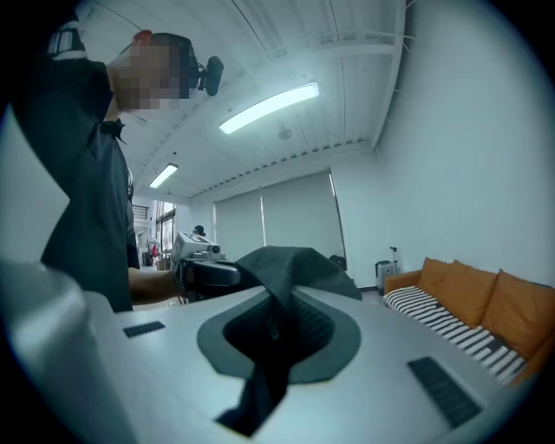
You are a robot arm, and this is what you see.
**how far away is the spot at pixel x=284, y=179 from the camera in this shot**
Approximately 293.9 centimetres

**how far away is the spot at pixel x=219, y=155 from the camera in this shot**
Approximately 224.7 centimetres

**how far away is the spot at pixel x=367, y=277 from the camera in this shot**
Approximately 198.4 centimetres

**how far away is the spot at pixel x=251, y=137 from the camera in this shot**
Approximately 193.9 centimetres

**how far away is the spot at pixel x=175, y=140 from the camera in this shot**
Approximately 155.6 centimetres

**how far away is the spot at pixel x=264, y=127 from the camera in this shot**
Approximately 177.3 centimetres

